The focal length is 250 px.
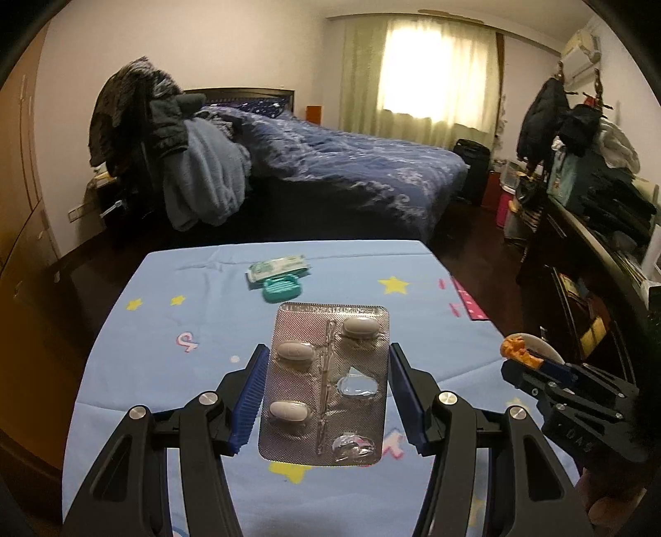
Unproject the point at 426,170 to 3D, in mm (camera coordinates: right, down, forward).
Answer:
(363, -410, 797)

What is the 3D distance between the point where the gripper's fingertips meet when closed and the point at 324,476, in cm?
12.9

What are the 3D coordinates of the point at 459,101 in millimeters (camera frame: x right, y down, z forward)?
(1587, -2182, 2123)

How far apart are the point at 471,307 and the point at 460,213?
2.30 metres

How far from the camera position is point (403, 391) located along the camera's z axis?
0.09 meters

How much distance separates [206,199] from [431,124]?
2.98 meters

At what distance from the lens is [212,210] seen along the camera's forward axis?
2.153 ft

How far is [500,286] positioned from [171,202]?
167.8 cm

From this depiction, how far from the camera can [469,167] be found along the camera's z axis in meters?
2.23

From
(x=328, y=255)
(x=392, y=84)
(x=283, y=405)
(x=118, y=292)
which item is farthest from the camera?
(x=392, y=84)

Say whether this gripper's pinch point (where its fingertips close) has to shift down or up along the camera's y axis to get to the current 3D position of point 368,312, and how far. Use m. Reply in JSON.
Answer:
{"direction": "up", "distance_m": 0.021}

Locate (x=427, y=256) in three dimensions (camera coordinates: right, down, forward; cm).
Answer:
(19.9, -5.4, 46.7)

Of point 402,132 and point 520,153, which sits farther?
point 402,132

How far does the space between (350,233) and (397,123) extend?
283.2 centimetres

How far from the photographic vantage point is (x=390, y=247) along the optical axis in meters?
0.48

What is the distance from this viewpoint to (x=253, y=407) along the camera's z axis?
86mm

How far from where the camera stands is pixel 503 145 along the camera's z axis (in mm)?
2080

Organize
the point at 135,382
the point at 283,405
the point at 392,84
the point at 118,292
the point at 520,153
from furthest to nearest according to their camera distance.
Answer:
the point at 392,84 → the point at 520,153 → the point at 118,292 → the point at 135,382 → the point at 283,405

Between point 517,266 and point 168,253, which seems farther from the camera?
point 517,266

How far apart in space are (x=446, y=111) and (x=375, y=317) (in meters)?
3.33

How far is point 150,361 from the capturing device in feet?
0.77

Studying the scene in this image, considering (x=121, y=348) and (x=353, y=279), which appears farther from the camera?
(x=353, y=279)

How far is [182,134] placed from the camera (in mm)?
536

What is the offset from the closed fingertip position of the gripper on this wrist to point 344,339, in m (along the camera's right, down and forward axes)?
(0.009, -0.009, -0.013)

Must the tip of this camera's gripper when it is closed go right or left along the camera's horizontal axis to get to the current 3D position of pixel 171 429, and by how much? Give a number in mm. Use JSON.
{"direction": "left", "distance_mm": 49}

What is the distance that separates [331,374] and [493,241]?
2.25 meters

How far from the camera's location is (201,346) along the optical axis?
10.39 inches
